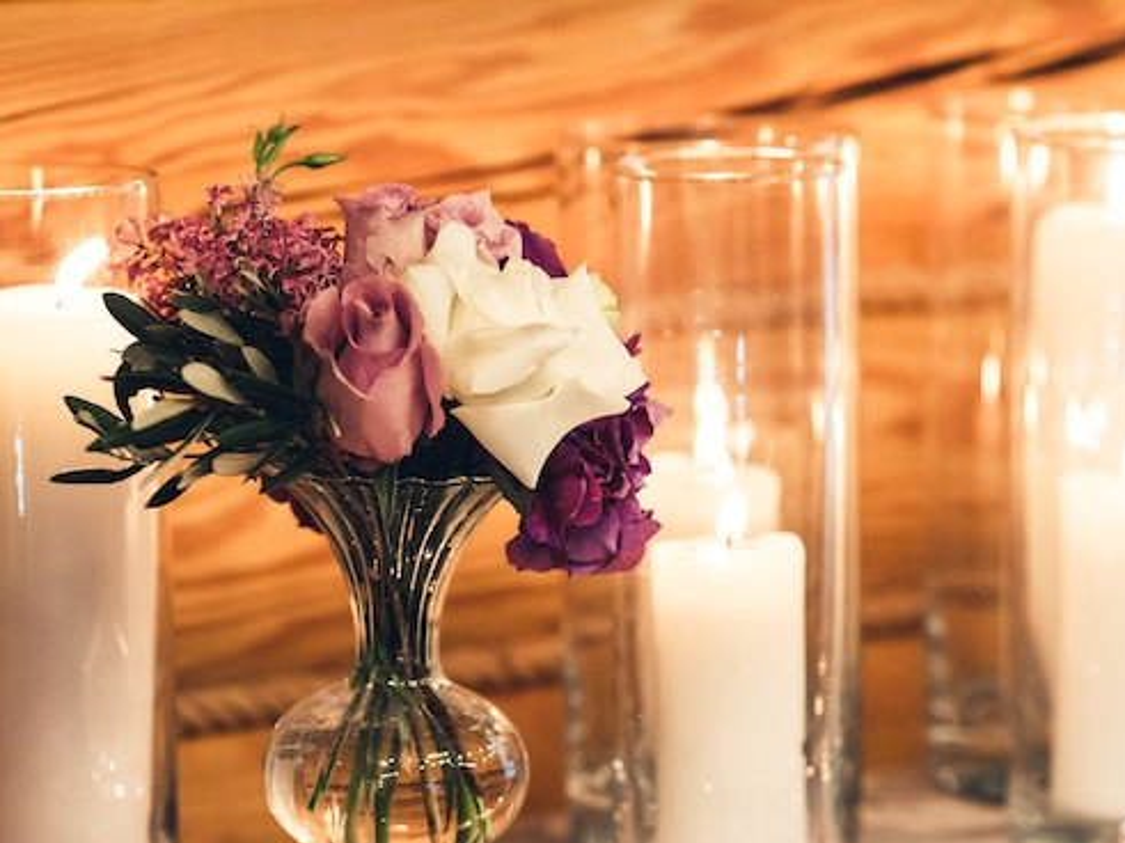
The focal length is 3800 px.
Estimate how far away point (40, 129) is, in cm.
135.6
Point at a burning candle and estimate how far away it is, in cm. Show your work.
Position in the image: (1091, 340)
Edge pixels: (1045, 656), (1119, 115)
Apparent size = sqrt((1119 - 1045)^2 + (656 - 115)^2) = 546 px
Real size: about 20.5 cm
Distance from the camera = focal length * real size / apparent size = 3800 * 20.5 / 546 = 142.7 cm
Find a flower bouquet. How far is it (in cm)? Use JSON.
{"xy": [386, 468], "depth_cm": 120.3}
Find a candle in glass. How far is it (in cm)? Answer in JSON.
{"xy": [727, 708], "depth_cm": 133.6}
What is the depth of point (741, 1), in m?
1.505
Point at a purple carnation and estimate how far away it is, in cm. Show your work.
Position in the image: (592, 498)
Edge pixels: (551, 569), (644, 385)
Apparent size = sqrt((644 - 551)^2 + (569 - 385)^2) = 206 px
Real size: about 6.6 cm
Distance from the camera = focal length * real size / apparent size = 3800 * 6.6 / 206 = 121.7 cm
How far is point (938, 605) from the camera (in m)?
1.528
